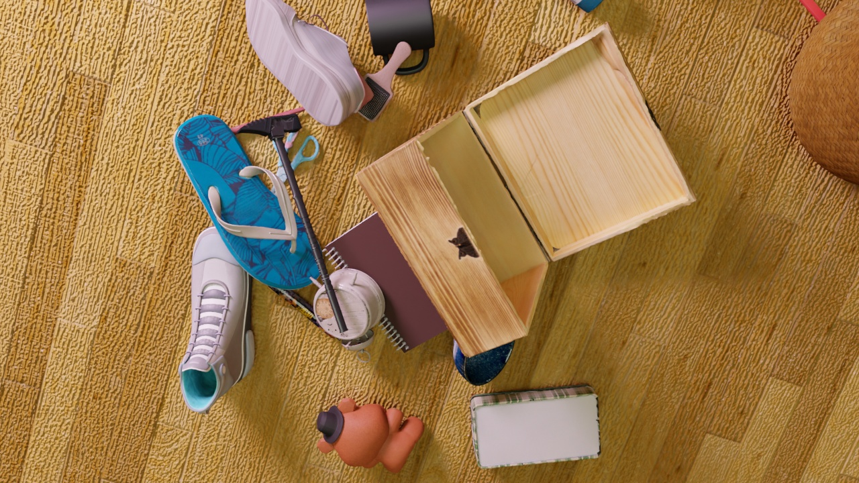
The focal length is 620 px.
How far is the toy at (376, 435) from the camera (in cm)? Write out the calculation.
Opposite edges: (317, 416), (421, 436)
True size across the line of sight ≈ 16.6 cm
Apparent size = √((421 - 317)² + (436 - 416)²) = 106 px
Depth = focal length · true size / apparent size = 620 · 16.6 / 106 = 97.1 cm
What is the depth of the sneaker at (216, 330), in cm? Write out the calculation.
Opposite edges: (213, 226), (192, 410)
True size across the line of sight ≈ 26.8 cm
Apparent size = √((213 - 192)² + (410 - 226)²) = 185 px
Depth = focal length · true size / apparent size = 620 · 26.8 / 185 = 89.8 cm
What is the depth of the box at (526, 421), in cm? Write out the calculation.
Opposite edges: (472, 432), (598, 420)
True size across the line of sight ≈ 20.6 cm
Apparent size = √((598 - 472)² + (432 - 420)²) = 127 px
Depth = focal length · true size / apparent size = 620 · 20.6 / 127 = 100.6 cm
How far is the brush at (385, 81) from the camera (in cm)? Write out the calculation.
Opposite edges: (400, 41), (367, 120)
True size across the line of sight ≈ 12.1 cm
Apparent size = √((400 - 367)² + (120 - 41)²) = 86 px
Depth = focal length · true size / apparent size = 620 · 12.1 / 86 = 87.2 cm
